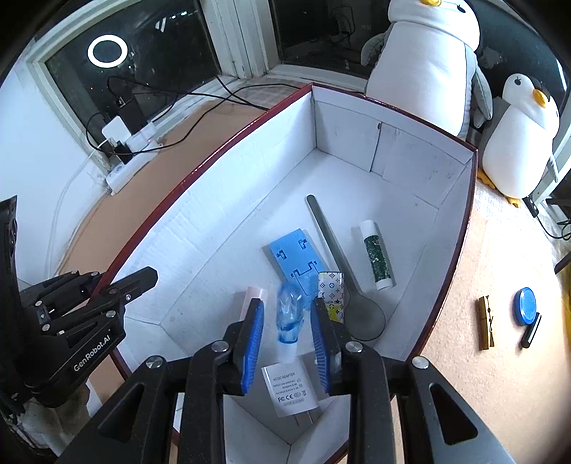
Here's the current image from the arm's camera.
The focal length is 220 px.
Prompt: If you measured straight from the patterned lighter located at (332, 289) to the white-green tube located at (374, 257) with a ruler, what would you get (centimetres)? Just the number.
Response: 5.1

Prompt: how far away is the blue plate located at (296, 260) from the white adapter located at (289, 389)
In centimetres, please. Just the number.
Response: 11.6

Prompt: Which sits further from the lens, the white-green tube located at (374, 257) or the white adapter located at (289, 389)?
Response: white-green tube

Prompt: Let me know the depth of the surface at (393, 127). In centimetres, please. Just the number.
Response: 18.1

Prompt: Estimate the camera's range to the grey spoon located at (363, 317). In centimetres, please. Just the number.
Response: 18.0

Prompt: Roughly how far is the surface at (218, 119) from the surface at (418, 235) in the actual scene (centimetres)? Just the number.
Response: 39.3

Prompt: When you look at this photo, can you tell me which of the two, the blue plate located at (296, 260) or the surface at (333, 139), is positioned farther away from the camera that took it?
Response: surface at (333, 139)

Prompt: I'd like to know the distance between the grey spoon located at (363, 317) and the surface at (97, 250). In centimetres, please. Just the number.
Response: 39.7

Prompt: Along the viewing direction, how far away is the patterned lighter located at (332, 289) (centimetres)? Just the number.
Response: 18.5

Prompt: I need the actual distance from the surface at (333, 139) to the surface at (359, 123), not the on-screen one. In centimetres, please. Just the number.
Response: 4.9

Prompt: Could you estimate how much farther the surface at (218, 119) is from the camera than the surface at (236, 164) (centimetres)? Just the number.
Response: 17.7

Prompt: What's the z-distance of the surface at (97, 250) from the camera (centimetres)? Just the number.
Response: 26.5

